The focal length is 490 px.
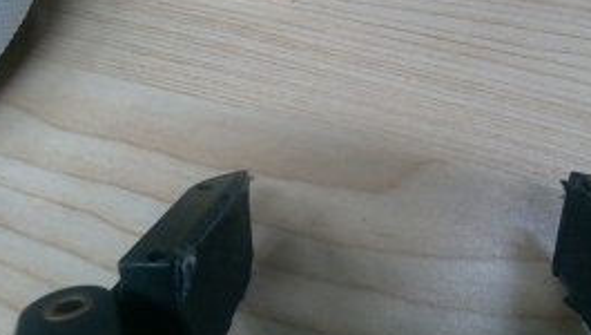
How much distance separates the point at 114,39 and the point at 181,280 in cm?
10.9

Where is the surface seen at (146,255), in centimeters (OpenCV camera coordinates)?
(-2.0, 1.2, 6.7)

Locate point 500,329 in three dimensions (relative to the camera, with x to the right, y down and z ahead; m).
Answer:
(0.043, 0.034, 0.095)

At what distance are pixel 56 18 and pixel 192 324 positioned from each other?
12.9cm

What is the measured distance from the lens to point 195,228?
0.239 feet

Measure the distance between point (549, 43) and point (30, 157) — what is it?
14.5 centimetres

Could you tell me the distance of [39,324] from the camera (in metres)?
0.063

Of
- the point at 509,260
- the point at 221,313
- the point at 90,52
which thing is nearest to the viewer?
the point at 221,313

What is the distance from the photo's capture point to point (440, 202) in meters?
0.112

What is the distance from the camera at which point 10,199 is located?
12.7 centimetres

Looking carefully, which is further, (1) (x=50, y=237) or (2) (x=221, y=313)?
(1) (x=50, y=237)

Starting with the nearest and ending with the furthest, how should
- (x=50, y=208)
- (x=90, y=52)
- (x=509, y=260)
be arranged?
(x=509, y=260)
(x=50, y=208)
(x=90, y=52)

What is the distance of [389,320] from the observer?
0.325ft

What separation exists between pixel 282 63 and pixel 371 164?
42mm

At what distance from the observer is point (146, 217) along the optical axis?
0.119 m

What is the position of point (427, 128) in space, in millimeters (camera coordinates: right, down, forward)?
(34, -10, 123)

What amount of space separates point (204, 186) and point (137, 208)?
3.8 cm

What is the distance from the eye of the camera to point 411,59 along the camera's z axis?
136mm

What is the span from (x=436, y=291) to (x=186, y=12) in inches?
4.43

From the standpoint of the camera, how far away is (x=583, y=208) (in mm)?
77

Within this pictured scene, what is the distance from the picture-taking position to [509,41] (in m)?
0.136

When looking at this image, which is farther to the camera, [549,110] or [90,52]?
[90,52]
